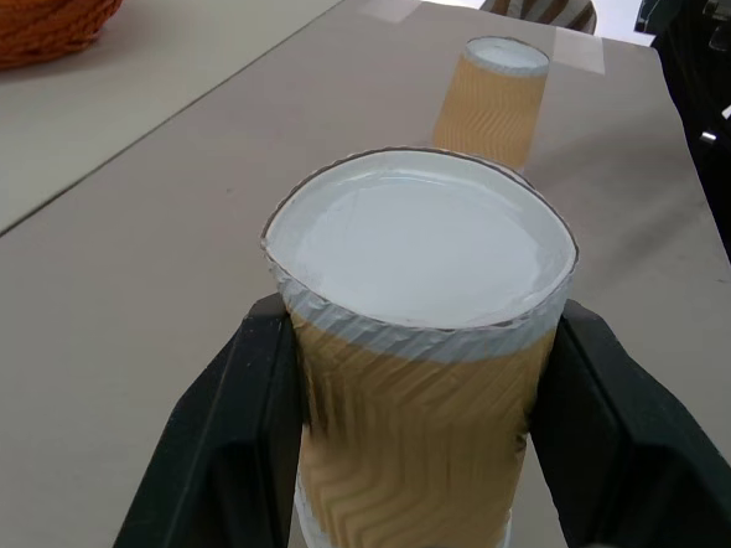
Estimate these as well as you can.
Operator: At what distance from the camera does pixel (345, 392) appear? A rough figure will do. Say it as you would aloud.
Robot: seven centimetres
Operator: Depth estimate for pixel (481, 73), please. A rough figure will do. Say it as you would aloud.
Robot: twenty-eight centimetres
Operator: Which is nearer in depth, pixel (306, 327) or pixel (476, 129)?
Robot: pixel (306, 327)
